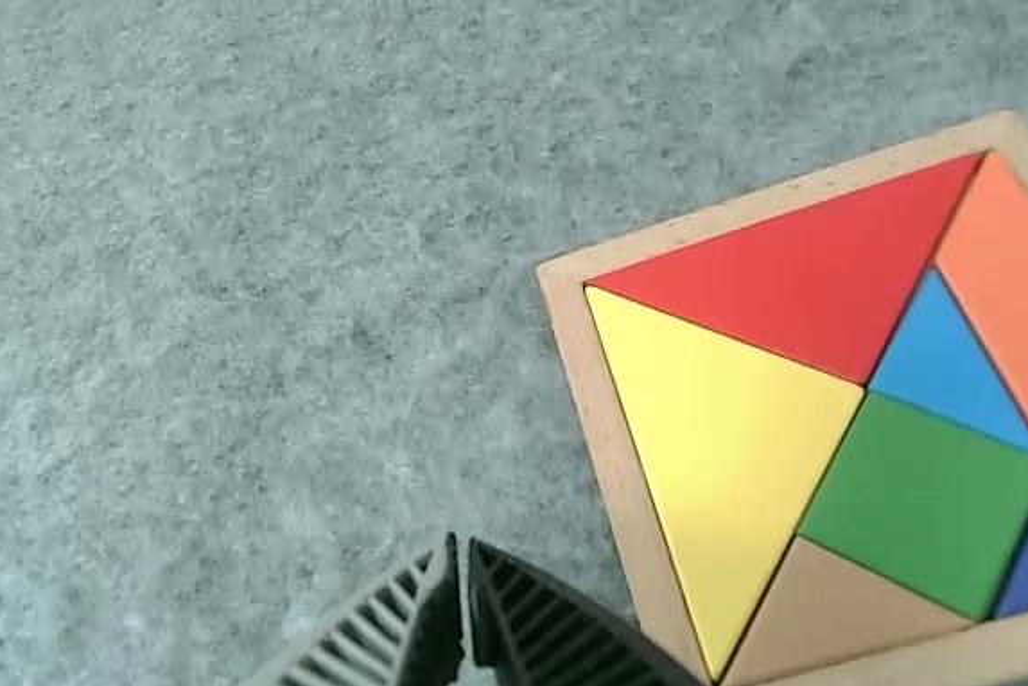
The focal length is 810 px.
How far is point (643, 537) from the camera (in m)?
0.170
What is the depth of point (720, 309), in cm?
18.7
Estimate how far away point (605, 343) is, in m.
0.191
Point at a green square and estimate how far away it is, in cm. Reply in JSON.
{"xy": [924, 501], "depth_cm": 15.9}
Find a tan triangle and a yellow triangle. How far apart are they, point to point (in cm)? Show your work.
Tan triangle: pixel (829, 611), depth ≈ 15.5 cm
Yellow triangle: pixel (738, 426), depth ≈ 17.4 cm
Difference across the image ≈ 3.8 cm
Depth difference = 17.4 − 15.5 = 1.9 cm
Total distance = √(difference across the image² + depth difference²) = √(3.8² + 1.9²) = 4.2 cm
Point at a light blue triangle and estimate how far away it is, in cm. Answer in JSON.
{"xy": [937, 367], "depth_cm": 17.1}
